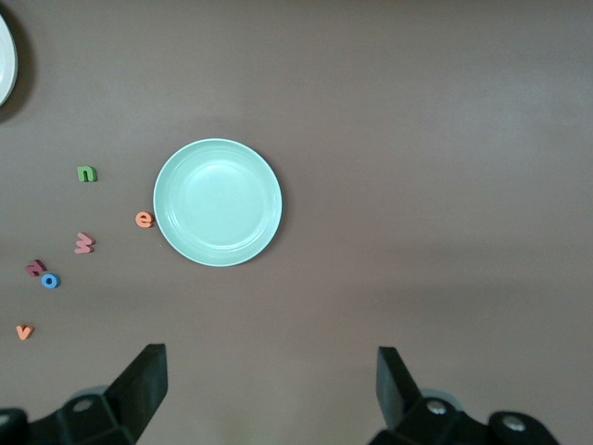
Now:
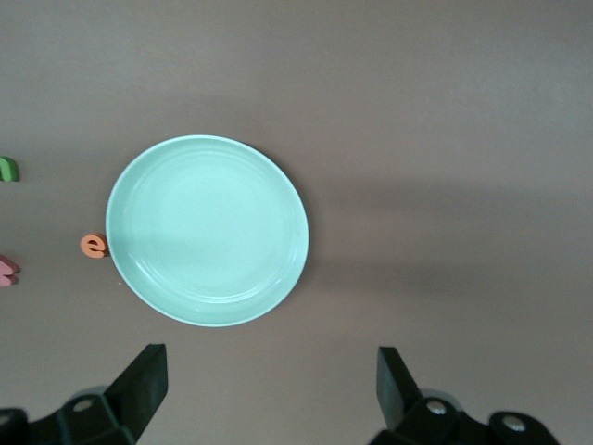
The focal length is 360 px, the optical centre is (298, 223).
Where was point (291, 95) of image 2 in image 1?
[263, 112]
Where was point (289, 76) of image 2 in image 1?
[261, 100]
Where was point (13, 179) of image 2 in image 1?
[94, 179]
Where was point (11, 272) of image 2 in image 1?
[90, 242]
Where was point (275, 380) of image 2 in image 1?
[271, 310]
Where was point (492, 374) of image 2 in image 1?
[425, 292]
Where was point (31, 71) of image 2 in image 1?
[108, 112]
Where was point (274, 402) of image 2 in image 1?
[272, 328]
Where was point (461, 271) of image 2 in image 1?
[389, 216]
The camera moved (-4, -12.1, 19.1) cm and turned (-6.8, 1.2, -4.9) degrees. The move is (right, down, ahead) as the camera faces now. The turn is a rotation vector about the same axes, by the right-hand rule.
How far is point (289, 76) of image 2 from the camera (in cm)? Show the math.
In image 1: (261, 100)
Lens distortion: small
With the camera's turn undone = (261, 100) rotated by (6.8, -1.2, 4.9) degrees = (264, 46)
Disparity in y = 46 - 76 = -30 px
Pixels from centre = 46 - 223 = -177 px
Depth = (focal length * move down - pixels from centre * move ahead) / disparity = (360 * (-12.1) - (-177) * 19.1) / (-30) = (-4356 - (-3380.7)) / (-30) = -975.3 / (-30) = 32.5 cm
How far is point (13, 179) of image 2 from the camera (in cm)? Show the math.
In image 1: (94, 179)
Lens distortion: small
With the camera's turn undone = (94, 179) rotated by (6.8, -1.2, 4.9) degrees = (85, 116)
Disparity in x = 85 - 13 = 72 px
Pixels from centre = 85 - 298 = -213 px
Depth = (focal length * move right - pixels from centre * move ahead) / disparity = (360 * (-4) - (-213) * 19.1) / 72 = (-1440 - (-4068.3)) / 72 = 2628.3 / 72 = 36.5 cm
